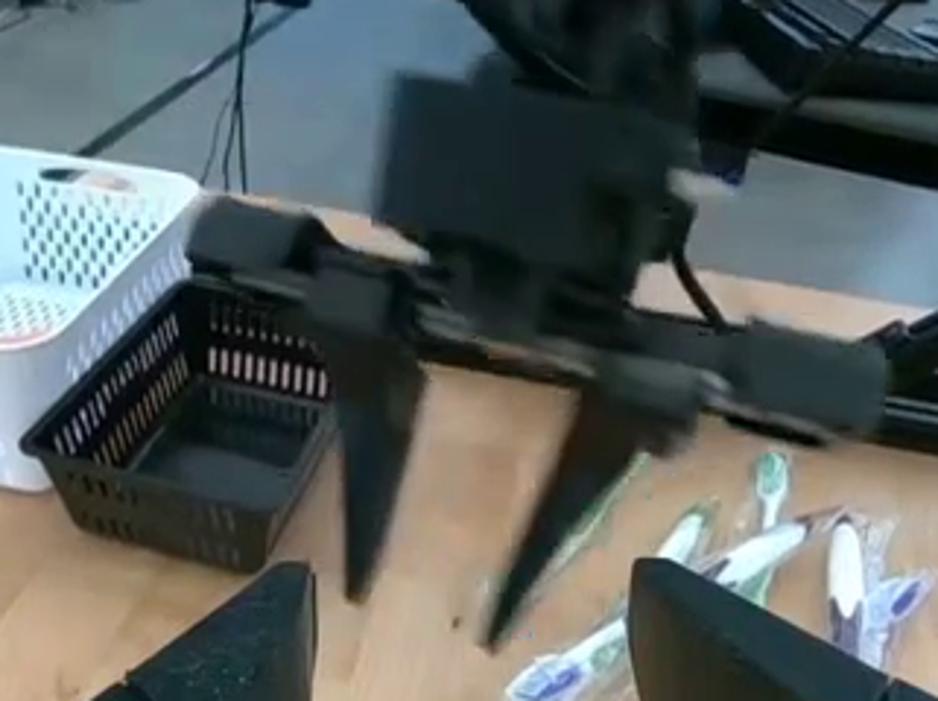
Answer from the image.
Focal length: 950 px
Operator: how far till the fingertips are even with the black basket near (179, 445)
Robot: About 339 millimeters
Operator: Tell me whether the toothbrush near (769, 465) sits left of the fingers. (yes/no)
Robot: No
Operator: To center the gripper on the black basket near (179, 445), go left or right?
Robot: Left
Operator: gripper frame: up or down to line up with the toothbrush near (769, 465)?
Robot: Down
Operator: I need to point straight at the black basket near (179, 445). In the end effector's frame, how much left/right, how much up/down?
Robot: 109 millimeters to the left, 112 millimeters down
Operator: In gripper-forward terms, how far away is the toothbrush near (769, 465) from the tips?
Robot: About 342 millimeters
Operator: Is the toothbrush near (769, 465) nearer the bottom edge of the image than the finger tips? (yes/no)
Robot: No
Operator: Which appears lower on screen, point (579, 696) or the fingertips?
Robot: Point (579, 696)
